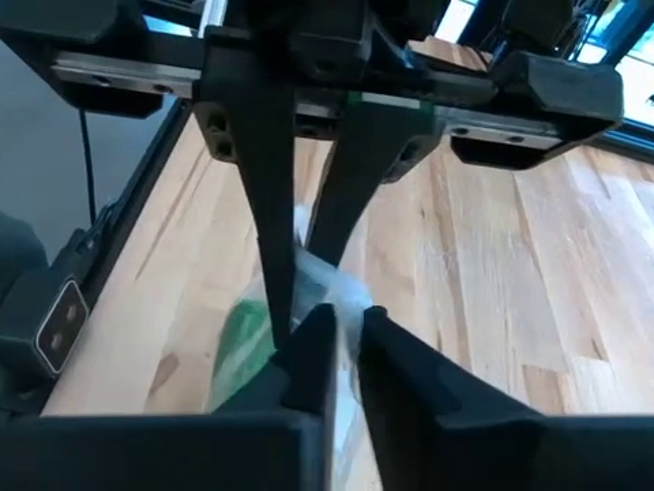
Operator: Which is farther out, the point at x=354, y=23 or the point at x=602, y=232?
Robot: the point at x=602, y=232
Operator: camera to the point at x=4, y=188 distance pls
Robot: roughly 116.4 centimeters
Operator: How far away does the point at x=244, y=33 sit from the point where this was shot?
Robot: roughly 12.0 centimeters
